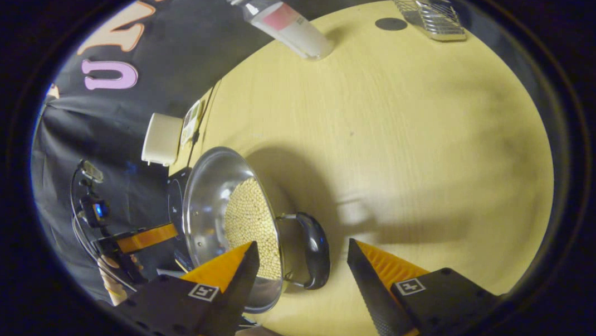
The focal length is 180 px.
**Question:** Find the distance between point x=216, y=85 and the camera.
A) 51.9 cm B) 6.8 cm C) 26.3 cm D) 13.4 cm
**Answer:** A

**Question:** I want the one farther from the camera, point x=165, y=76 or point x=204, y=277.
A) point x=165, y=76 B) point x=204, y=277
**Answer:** A

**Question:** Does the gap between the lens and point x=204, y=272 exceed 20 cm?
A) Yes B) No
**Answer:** B

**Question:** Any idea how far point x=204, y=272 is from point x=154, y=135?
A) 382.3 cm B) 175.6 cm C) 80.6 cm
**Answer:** C

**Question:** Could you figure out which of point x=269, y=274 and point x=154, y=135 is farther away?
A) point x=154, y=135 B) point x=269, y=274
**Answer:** A

